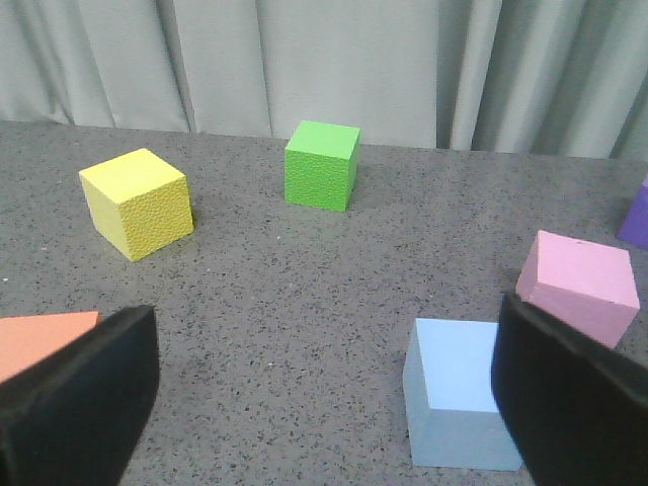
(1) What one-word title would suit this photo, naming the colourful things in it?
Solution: Cubes
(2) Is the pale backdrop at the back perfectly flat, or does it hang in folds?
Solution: In vertical folds
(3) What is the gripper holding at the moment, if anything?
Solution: Nothing
(4) Which is further into the scene, the yellow cube at x=137, y=200 or point x=84, y=391?
Solution: The yellow cube at x=137, y=200.
(5) how much further is point x=264, y=171 than point x=111, y=400 from the cam
Solution: 45 cm.
(6) For this image, determine the depth of the blue block at x=456, y=400.
Solution: 26 cm.
